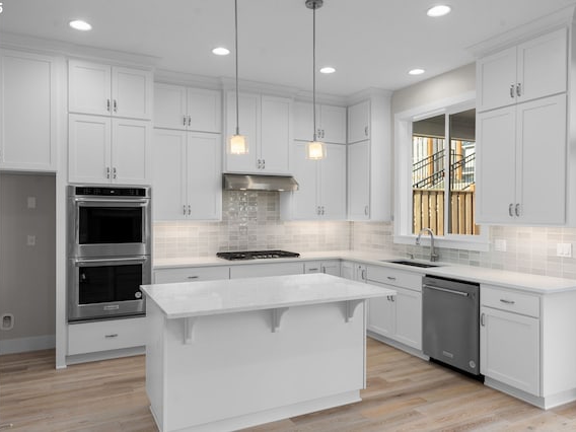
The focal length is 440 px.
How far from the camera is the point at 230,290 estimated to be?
2.96 meters

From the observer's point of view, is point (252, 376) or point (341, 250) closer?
point (252, 376)

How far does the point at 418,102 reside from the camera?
499 cm

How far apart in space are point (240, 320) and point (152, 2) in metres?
2.25

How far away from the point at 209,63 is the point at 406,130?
2.42 metres

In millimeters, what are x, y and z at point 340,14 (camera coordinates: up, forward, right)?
(1481, 3276, 384)

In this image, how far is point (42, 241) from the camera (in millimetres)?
4402

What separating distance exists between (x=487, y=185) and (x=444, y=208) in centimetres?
99

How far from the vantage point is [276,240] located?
5627 millimetres

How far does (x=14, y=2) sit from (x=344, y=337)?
10.8 ft

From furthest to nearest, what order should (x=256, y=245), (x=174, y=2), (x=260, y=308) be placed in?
(x=256, y=245)
(x=174, y=2)
(x=260, y=308)

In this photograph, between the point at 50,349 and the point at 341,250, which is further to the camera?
the point at 341,250

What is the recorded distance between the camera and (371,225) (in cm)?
572

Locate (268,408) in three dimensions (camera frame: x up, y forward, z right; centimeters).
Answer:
(-126, 291, -13)

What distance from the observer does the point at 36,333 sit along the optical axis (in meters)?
4.40

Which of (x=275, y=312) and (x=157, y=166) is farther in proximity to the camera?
(x=157, y=166)

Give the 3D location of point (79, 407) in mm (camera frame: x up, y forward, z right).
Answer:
(-1366, 3152, -1490)

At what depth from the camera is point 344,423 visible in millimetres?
2952

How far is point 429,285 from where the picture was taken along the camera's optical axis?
4060 mm

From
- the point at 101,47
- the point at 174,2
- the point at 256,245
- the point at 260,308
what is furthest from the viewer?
the point at 256,245

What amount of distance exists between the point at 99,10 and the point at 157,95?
144 centimetres

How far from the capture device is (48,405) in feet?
10.4

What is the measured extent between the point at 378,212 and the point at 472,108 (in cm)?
154
